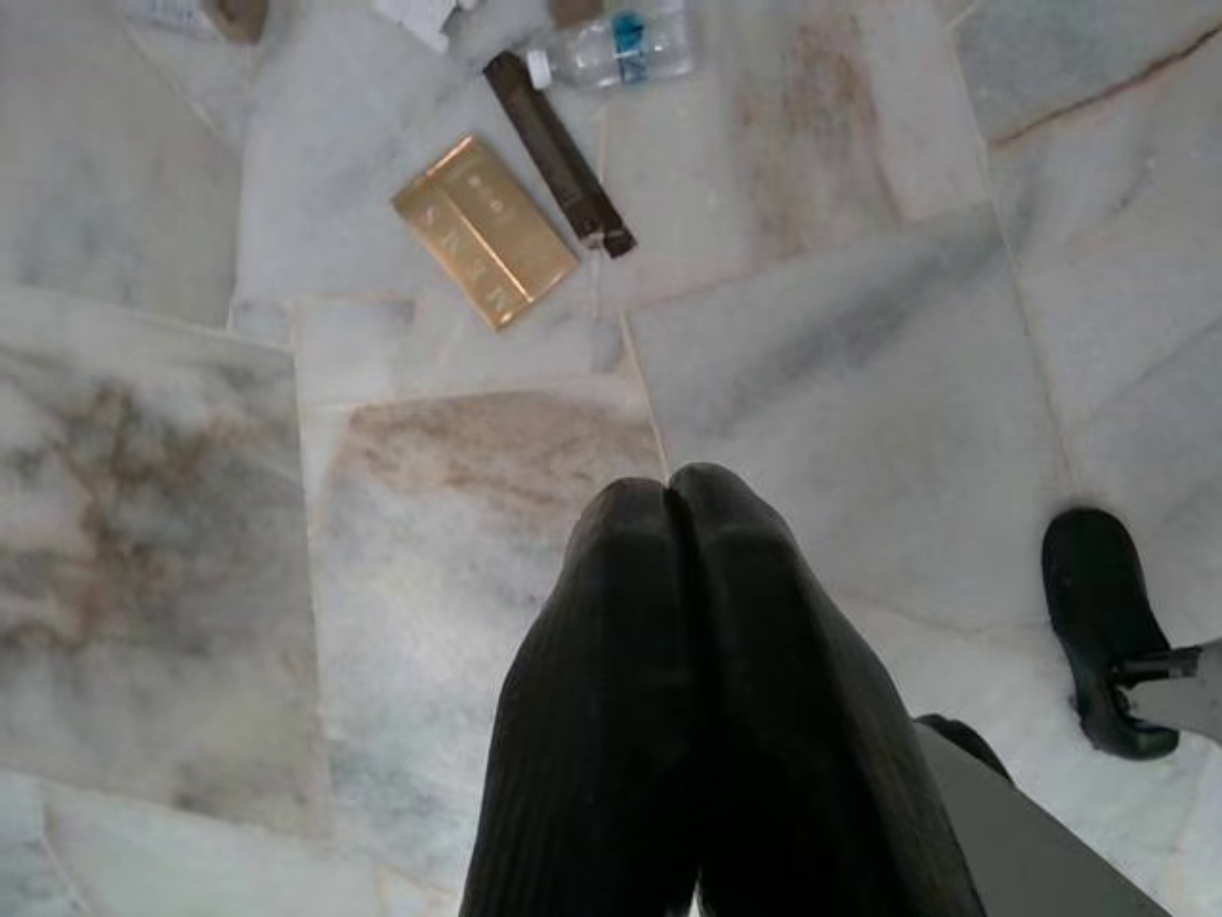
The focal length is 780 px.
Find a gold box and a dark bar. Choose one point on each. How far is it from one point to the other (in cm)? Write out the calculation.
Gold box: pixel (482, 230), depth ~ 63.5 cm
Dark bar: pixel (558, 155), depth ~ 62.2 cm
Offset across the image ~ 8.5 cm
Depth offset = 63.5 - 62.2 = 1.3 cm
Straight-line distance = sqrt(offset across the image**2 + depth offset**2) = sqrt(8.5**2 + 1.3**2) = 8.6 cm
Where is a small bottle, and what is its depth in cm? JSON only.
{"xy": [621, 39], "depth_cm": 60.9}
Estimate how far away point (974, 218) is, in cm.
61.8
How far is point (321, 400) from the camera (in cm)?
66.9
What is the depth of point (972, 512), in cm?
62.7
